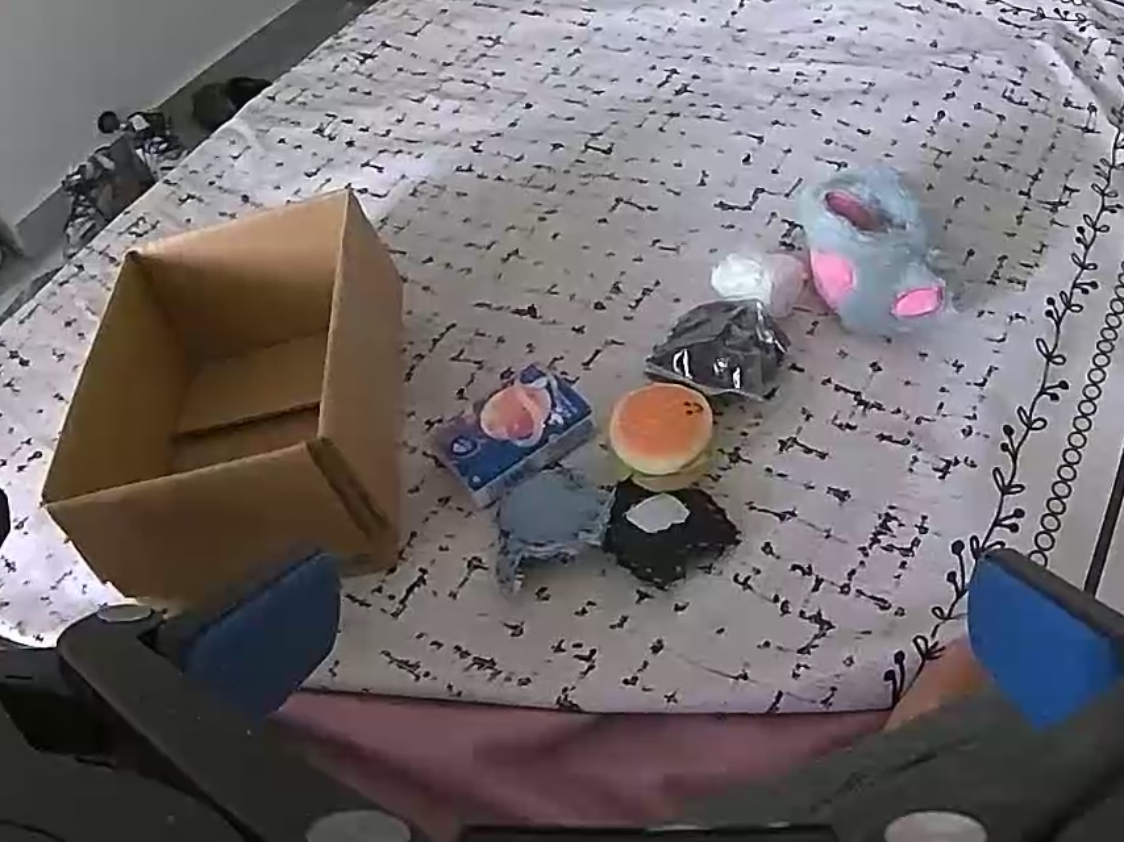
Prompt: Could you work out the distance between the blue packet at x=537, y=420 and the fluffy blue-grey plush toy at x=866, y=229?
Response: 19.5 centimeters

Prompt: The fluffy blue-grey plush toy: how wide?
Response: 6.6 centimeters

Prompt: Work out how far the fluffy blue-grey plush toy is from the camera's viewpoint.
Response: 50.3 centimeters

